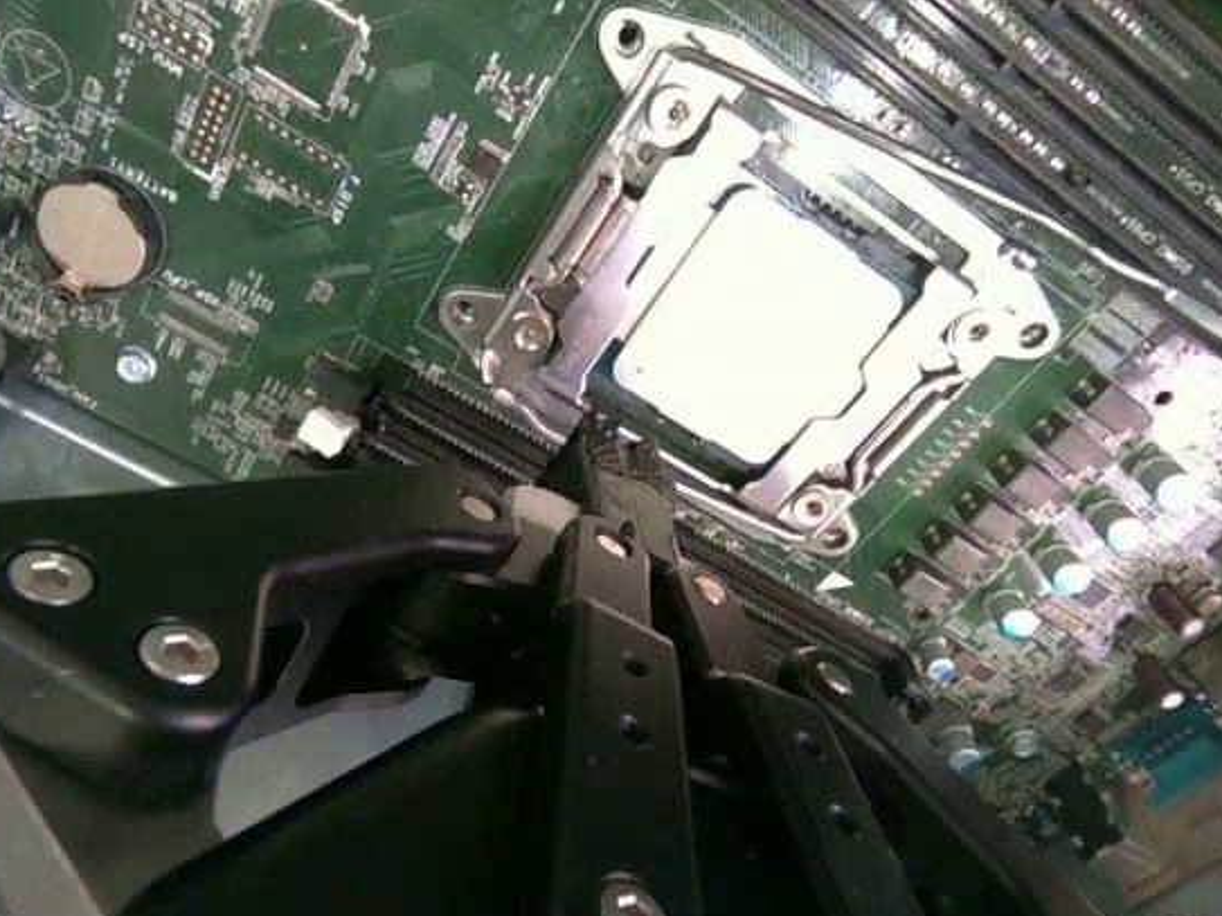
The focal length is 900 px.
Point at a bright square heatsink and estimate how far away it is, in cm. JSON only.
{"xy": [750, 349], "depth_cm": 16.6}
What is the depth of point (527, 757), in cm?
8.2
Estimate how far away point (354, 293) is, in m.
0.17
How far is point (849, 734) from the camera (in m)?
0.11
